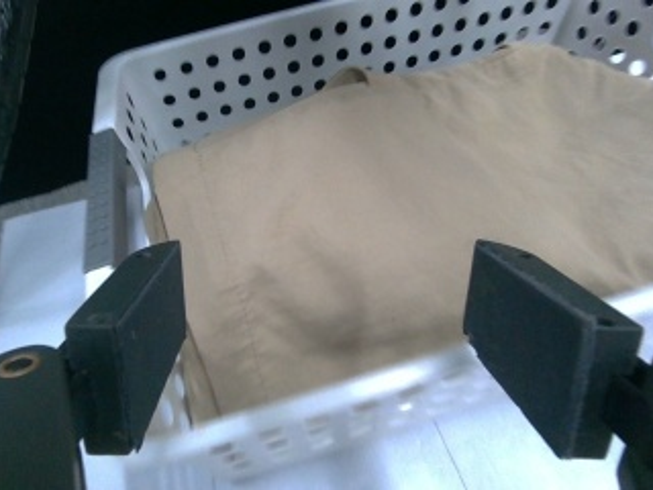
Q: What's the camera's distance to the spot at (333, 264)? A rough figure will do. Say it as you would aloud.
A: twenty-one centimetres
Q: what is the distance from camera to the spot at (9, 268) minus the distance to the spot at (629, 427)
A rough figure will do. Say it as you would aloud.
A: seventeen centimetres
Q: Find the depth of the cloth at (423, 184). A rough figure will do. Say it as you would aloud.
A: twenty-three centimetres
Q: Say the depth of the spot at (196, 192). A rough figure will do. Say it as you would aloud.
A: twenty-three centimetres
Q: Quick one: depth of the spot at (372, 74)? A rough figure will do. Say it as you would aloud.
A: twenty-seven centimetres
